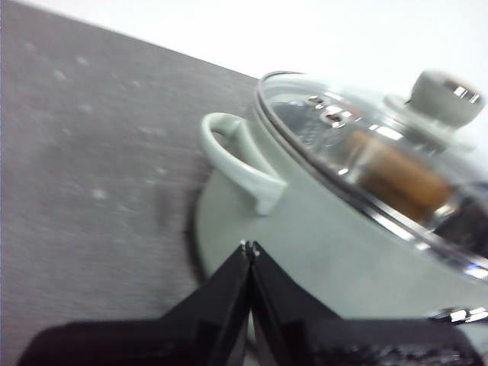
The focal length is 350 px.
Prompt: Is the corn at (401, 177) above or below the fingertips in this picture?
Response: above

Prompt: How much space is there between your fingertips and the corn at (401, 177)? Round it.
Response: about 20 centimetres

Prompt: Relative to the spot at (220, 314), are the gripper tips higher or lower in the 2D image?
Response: higher

